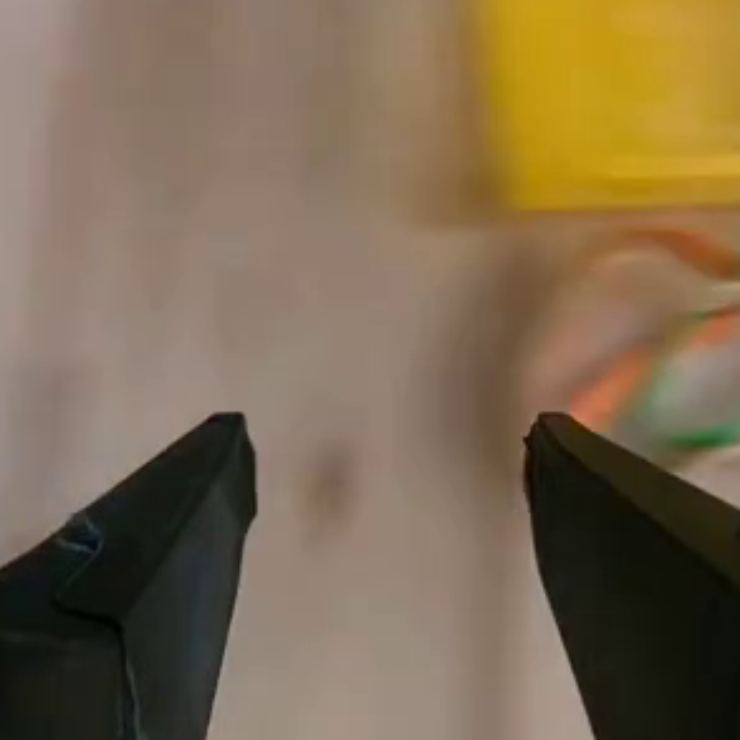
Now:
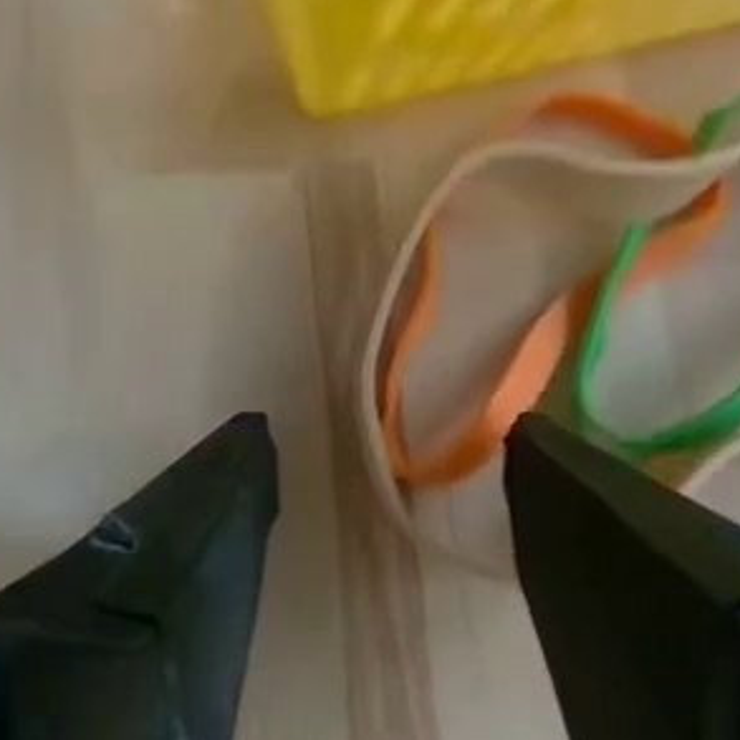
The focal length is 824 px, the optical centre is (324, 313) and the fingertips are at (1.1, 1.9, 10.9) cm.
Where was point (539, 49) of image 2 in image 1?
[659, 197]
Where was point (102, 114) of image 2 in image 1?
[385, 181]
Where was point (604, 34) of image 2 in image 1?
[701, 196]
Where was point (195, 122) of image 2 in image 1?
[440, 199]
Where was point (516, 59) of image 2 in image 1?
[644, 200]
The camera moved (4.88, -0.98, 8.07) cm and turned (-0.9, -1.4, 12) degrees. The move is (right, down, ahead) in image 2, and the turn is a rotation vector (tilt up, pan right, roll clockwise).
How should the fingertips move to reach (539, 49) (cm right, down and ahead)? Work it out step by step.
Same point in image 1: (659, 197)
Lens distortion: small
Without the rotation = (659, 197) rotated by (0.9, 1.4, -12) degrees = (650, 112)
Disparity in x = 650 - 539 = 111 px
Pixels from centre = 650 - 324 = 326 px
Depth = (focal length · move right - pixels from centre · move ahead) / disparity = (824 · 4.88 - 326 · 8.07) / 111 = (4021.12 - 2630.82) / 111 = 1390.3 / 111 = 12.5 cm
Right of the camera = (x - centre x) · depth / focal length = (539 - 324) · 12.5 / 824 = 3.3 cm
Down from the camera = (y - centre y) · depth / focal length = (49 - 313) · 12.5 / 824 = -4.0 cm
From the fingertips = (right, down, depth) - fingertips = (3.3, -4.0, 12.5) - (1.1, 1.9, 10.9) = (2.2, -5.9, 1.6) cm
Is that point where the fingertips would close? no
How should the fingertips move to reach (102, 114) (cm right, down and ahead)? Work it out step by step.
Same point in image 1: (385, 181)
Lens distortion: small
Without the rotation = (385, 181) rotated by (0.9, 1.4, -12) degrees = (375, 156)
Disparity in x = 375 - 102 = 273 px
Pixels from centre = 375 - 324 = 51 px
Depth = (focal length · move right - pixels from centre · move ahead) / disparity = (824 · 4.88 - 51 · 8.07) / 273 = (4021.12 - 411.57) / 273 = 3609.55 / 273 = 13.2 cm
Right of the camera = (x - centre x) · depth / focal length = (102 - 324) · 13.2 / 824 = -3.6 cm
Down from the camera = (y - centre y) · depth / focal length = (114 - 313) · 13.2 / 824 = -3.2 cm
From the fingertips = (right, down, depth) - fingertips = (-3.6, -3.2, 13.2) - (1.1, 1.9, 10.9) = (-4.7, -5.1, 2.3) cm
Is that point where the fingertips would close? no
